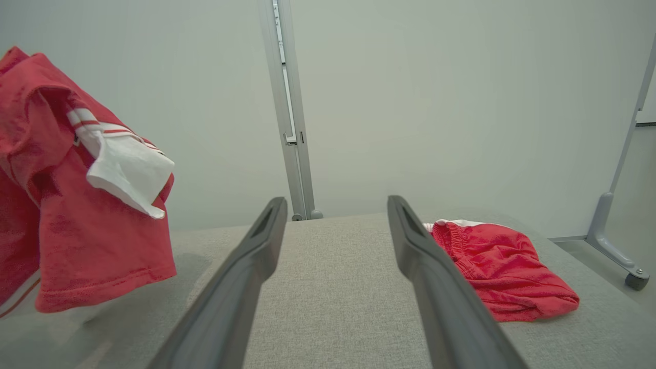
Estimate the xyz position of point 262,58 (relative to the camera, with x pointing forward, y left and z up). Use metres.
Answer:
(0.635, 0.164, 0.315)

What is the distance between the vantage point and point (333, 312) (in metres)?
0.285

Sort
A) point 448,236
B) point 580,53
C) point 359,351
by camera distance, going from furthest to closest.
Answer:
point 580,53, point 448,236, point 359,351

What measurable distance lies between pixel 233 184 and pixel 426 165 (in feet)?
1.838

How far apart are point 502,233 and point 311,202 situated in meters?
0.506

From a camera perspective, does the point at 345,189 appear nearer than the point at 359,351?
No

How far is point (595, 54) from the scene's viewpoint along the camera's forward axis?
614 millimetres

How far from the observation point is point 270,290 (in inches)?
12.73

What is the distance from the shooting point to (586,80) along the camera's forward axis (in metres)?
0.640

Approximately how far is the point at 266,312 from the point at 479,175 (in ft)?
2.290

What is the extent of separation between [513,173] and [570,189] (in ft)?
0.659

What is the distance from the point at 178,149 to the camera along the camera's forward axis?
70.6cm

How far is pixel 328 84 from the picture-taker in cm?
65.7

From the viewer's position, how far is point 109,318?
0.295 m

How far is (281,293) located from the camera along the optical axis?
1.040ft

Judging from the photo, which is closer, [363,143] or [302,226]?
[302,226]

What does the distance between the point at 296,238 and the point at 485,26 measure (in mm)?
677

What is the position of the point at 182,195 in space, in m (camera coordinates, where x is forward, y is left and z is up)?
(0.748, 0.431, -0.037)

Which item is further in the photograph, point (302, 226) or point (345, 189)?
point (345, 189)

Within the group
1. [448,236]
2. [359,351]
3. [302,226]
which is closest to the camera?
[359,351]

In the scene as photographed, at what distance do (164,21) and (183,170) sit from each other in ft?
1.253

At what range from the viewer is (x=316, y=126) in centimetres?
69.0

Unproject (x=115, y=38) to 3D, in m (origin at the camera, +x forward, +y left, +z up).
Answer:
(0.615, 0.538, 0.368)
